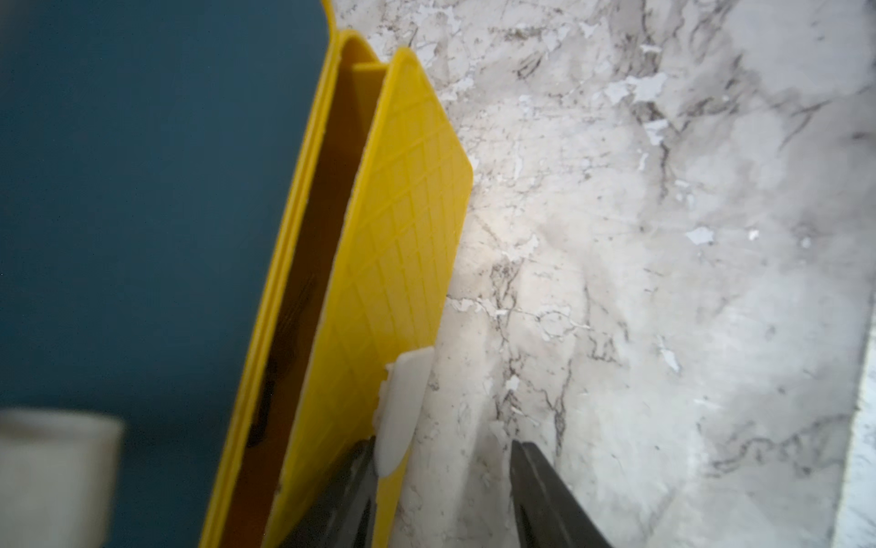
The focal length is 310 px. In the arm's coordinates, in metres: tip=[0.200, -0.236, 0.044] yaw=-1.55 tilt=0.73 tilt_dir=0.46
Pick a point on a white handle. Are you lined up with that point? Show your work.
White handle: pixel (403, 412)
Where the gripper would land if lowered vertically: (472, 423)
Error right in the image ≈ -0.016 m
Error up in the image ≈ 0.009 m
Image right, in the arm's axes = (cos(yaw), sin(yaw)) = (cos(-1.55), sin(-1.55)) = (0.021, -1.000)
Image up, in the arm's axes = (-sin(yaw), cos(yaw)) = (1.000, 0.021)
Move = error right × image right + error up × image up = -0.016 × (0.021, -1.000) + 0.009 × (1.000, 0.021) = (0.009, 0.016) m
Goal = tip + move = (0.200, -0.236) + (0.009, 0.016) = (0.209, -0.220) m
Distance to move = √(0.009² + 0.016²) = 0.018 m
Lined up (within 0.02 m)? 0.018 < 0.02, so yes
